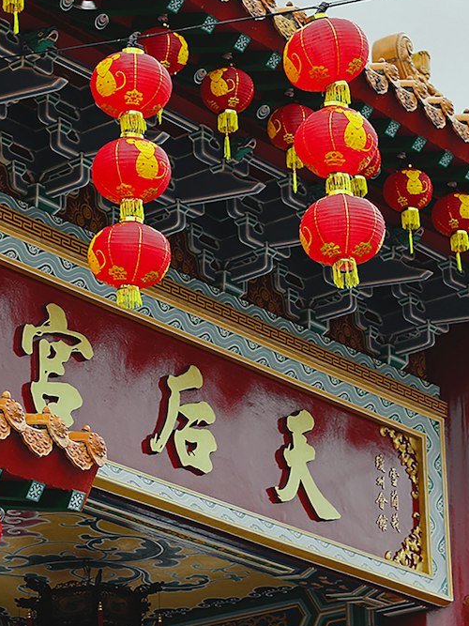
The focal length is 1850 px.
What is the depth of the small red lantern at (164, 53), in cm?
855.5
